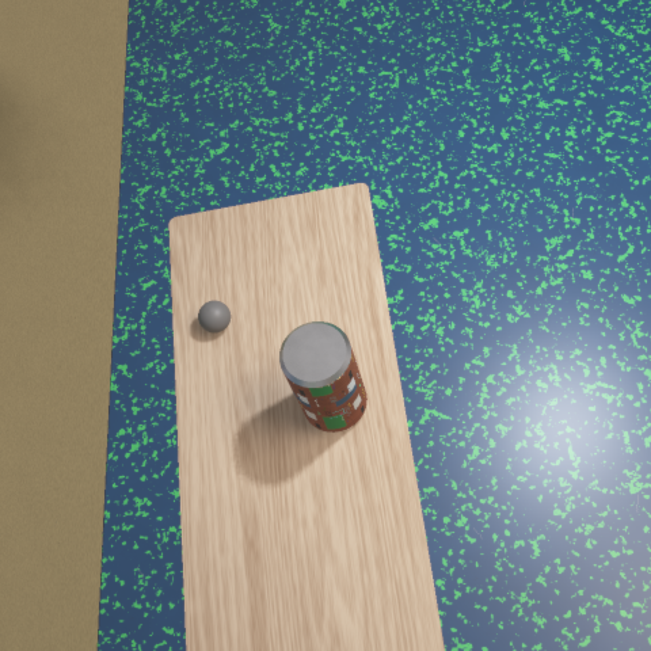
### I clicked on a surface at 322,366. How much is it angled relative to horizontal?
0°

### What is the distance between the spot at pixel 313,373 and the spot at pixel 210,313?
192 millimetres

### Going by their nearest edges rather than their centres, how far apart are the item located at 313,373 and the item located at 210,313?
111 millimetres

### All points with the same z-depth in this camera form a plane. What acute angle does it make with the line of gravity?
61°

